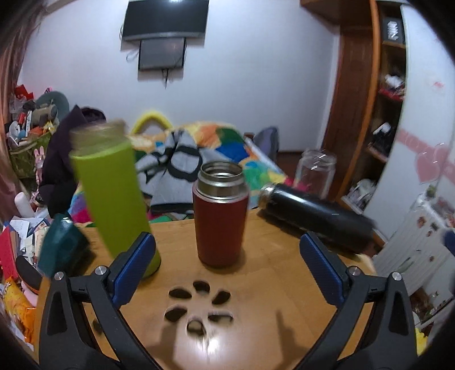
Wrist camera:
Q1. Would a 0.9 in slot accommodate the red cup seen at 219,215 widthwise? (Y/N)
A1. N

Q2. dist the green cup seen at 111,193 to the wooden table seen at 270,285?
A2. About 8.0 in apart.

Q3. For this image, determine the depth of the wooden table.
A3. That's 7.5 in.

Q4. Out of the flower-shaped cut-out and the black cup seen at 316,218, which one is the farther away?
A4. I'd go with the black cup.

Q5. depth from camera for the red cup seen at 219,215
A5. Estimated at 6.7 in.

